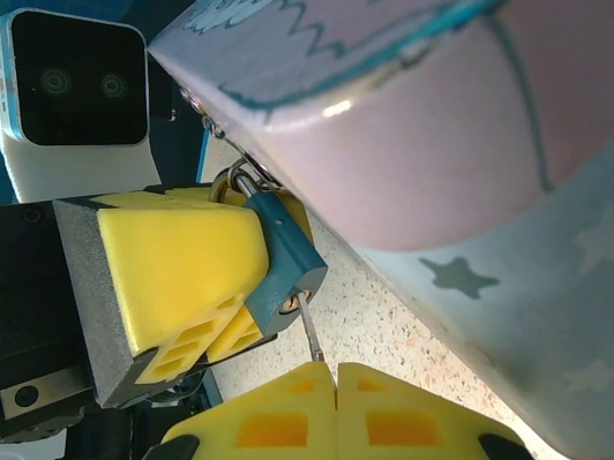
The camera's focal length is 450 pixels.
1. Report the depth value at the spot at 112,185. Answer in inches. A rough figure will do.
The camera is 7 inches from the spot at 112,185.
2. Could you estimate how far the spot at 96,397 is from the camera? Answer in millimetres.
I'd estimate 129 millimetres.
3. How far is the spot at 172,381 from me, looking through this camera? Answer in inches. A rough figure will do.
Roughly 5 inches from the viewpoint.
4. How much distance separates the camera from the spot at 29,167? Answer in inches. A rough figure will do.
About 6 inches from the camera.
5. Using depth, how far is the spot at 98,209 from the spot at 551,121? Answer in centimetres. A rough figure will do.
Straight line: 10 centimetres.
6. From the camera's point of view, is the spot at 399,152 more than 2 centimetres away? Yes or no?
Yes.
